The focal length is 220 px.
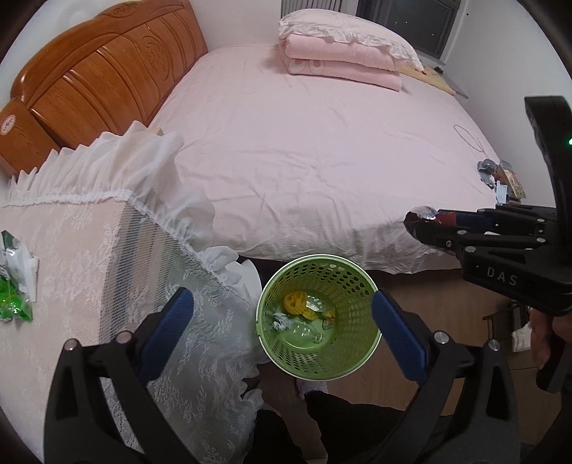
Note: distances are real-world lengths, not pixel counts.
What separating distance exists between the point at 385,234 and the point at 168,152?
0.55 meters

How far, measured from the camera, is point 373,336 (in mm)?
401

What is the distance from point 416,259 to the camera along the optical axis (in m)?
0.66

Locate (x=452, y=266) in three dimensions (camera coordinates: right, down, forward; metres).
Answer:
(0.749, 0.147, 0.746)

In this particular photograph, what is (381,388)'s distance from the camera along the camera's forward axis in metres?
0.76

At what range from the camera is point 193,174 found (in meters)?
0.59

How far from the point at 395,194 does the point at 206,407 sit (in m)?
0.69

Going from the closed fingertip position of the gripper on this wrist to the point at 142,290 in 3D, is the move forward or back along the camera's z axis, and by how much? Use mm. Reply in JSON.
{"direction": "forward", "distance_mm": 56}

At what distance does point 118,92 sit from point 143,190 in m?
0.67

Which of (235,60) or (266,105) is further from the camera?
(235,60)

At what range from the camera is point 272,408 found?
2.364 ft

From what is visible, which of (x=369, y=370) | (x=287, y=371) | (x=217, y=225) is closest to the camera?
(x=287, y=371)

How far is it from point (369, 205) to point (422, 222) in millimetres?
432

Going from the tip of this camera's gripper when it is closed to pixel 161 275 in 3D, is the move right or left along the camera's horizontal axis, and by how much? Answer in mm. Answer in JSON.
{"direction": "left", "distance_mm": 137}

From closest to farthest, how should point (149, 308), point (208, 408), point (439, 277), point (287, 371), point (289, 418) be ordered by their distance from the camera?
point (149, 308), point (208, 408), point (287, 371), point (289, 418), point (439, 277)

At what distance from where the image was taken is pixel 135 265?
180 millimetres

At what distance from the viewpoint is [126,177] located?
0.600ft

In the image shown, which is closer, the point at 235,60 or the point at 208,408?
the point at 208,408

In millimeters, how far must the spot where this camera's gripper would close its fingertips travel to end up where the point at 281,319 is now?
533

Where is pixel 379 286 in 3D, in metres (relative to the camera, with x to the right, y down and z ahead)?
(0.466, 0.255, 0.959)

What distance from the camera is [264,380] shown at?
78.7 cm

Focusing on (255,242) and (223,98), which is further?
(223,98)

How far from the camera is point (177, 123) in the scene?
0.70 m

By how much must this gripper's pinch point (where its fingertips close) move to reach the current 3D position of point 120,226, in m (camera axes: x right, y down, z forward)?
(-0.151, -0.041, 0.035)

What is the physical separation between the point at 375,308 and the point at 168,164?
0.23m

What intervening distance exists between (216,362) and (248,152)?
571 millimetres

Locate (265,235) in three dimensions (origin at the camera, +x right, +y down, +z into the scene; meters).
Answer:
(-0.040, 0.007, 0.544)
